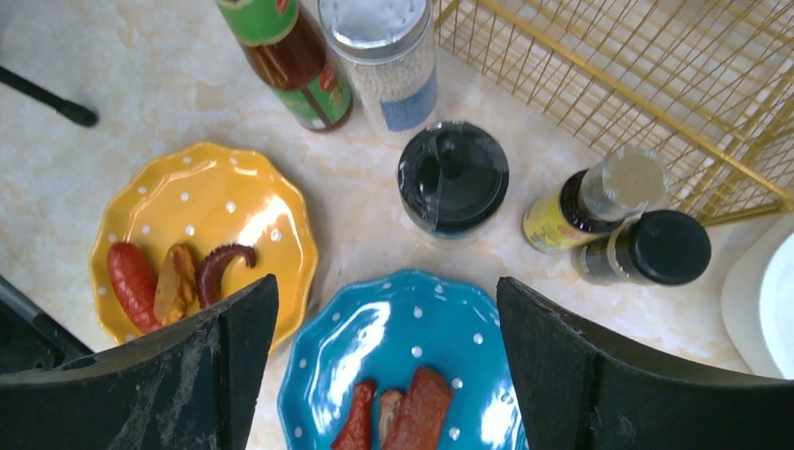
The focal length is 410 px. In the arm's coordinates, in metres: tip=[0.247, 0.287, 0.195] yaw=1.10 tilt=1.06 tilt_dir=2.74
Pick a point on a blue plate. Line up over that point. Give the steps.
Blue plate: at (412, 319)
Going straight down, the gripper lands at: (415, 295)
Error right in the image ≈ -0.003 m
Error up in the image ≈ -0.018 m
Image right, in the arm's axes = (cos(yaw), sin(yaw)) = (cos(1.10), sin(1.10)) = (0.454, 0.891)
Image up, in the arm's axes = (-sin(yaw), cos(yaw)) = (-0.891, 0.454)
Move = error right × image right + error up × image up = -0.003 × (0.454, 0.891) + (-0.018) × (-0.891, 0.454) = (0.015, -0.011) m
Target = tip + move = (0.247, 0.287) + (0.015, -0.011) = (0.262, 0.276) m
Distance to move = √(0.015² + (-0.011)²) = 0.019 m
Lined up to begin with (within 0.02 m)? 0.019 < 0.02, so yes
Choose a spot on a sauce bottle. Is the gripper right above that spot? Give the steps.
Sauce bottle: at (272, 23)
Going straight down, the gripper lands at: (415, 295)
Error right in the image ≈ -0.069 m
Error up in the image ≈ 0.140 m
Image right, in the arm's axes = (cos(yaw), sin(yaw)) = (cos(1.10), sin(1.10)) = (0.454, 0.891)
Image up, in the arm's axes = (-sin(yaw), cos(yaw)) = (-0.891, 0.454)
Move = error right × image right + error up × image up = -0.069 × (0.454, 0.891) + 0.140 × (-0.891, 0.454) = (-0.156, 0.002) m
Target = tip + move = (0.247, 0.287) + (-0.156, 0.002) = (0.091, 0.289) m
Distance to move = √((-0.156)² + 0.002²) = 0.156 m
Lined up (within 0.02 m)? 0.156 ≥ 0.02, so no
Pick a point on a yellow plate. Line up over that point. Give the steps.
Yellow plate: at (208, 197)
Going straight down, the gripper lands at: (415, 295)
Error right in the image ≈ -0.179 m
Error up in the image ≈ 0.082 m
Image right, in the arm's axes = (cos(yaw), sin(yaw)) = (cos(1.10), sin(1.10)) = (0.454, 0.891)
Image up, in the arm's axes = (-sin(yaw), cos(yaw)) = (-0.891, 0.454)
Move = error right × image right + error up × image up = -0.179 × (0.454, 0.891) + 0.082 × (-0.891, 0.454) = (-0.154, -0.122) m
Target = tip + move = (0.247, 0.287) + (-0.154, -0.122) = (0.093, 0.165) m
Distance to move = √((-0.154)² + (-0.122)²) = 0.196 m
Lined up to begin with (within 0.02 m)? 0.196 ≥ 0.02, so no
